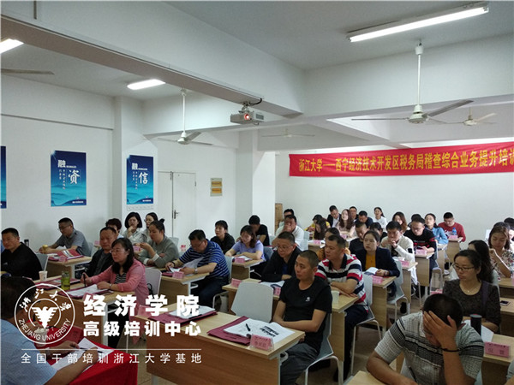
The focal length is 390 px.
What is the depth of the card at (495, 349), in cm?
213.9
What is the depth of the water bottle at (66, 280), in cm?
365.5
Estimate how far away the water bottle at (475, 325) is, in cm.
235.0
